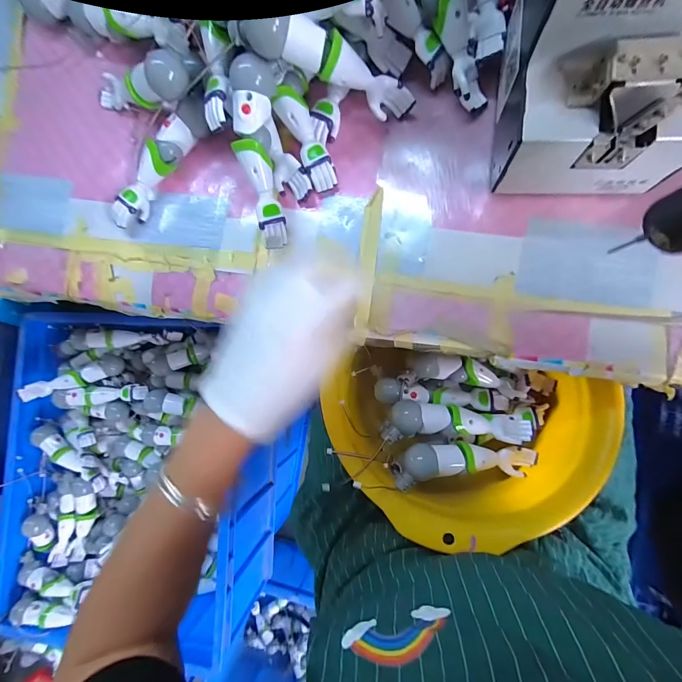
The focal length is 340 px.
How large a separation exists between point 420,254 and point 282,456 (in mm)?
592

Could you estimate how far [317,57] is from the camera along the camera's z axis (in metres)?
0.27

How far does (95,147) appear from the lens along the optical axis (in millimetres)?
390

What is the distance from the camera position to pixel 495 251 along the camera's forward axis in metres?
0.31

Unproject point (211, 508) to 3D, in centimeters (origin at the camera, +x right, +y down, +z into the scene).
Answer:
(-10.1, 13.1, 27.0)

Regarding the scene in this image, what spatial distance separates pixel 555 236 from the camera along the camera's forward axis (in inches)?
12.05

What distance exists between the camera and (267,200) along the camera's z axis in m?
0.32

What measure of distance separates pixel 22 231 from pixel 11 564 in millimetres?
566

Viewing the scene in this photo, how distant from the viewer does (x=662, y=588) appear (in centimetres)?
52.9

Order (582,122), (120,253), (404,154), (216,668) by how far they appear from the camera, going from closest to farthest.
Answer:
(582,122)
(404,154)
(120,253)
(216,668)

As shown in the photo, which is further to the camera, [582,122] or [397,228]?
[397,228]

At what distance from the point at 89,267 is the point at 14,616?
597mm

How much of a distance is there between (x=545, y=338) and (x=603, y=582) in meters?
0.26

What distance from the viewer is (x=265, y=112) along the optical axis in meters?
0.30

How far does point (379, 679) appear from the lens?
189mm

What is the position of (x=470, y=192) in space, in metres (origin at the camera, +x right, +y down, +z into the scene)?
(0.121, -0.139, 0.322)

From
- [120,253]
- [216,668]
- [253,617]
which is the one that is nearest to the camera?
[120,253]

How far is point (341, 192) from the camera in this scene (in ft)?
1.13

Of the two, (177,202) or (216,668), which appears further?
(216,668)

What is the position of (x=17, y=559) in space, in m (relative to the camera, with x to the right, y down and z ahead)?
(-0.549, 0.371, 0.586)

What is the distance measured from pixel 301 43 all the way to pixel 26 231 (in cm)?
36.8

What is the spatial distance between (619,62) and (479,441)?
0.33 m
